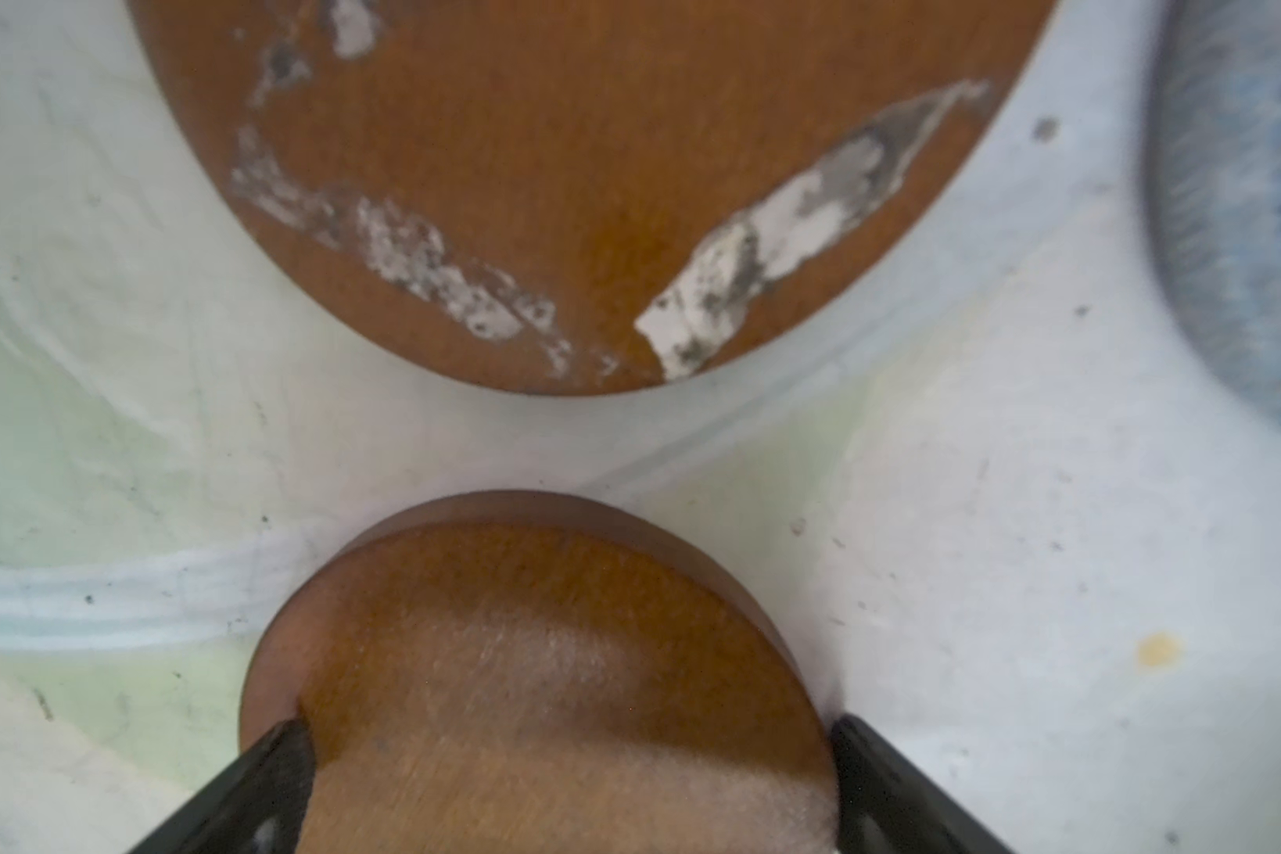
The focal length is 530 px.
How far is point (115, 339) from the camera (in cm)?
8.9
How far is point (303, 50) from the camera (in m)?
0.06
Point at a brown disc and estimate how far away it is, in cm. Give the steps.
Pixel: (575, 764)
Opposite edges: (241, 715), (816, 715)
Size in pixels = 816 − 241 = 575 px
True size ≈ 9.9 cm
Depth = focal length × true size / size in pixels = 530 × 9.9 / 575 = 9.1 cm
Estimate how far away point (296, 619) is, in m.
0.09
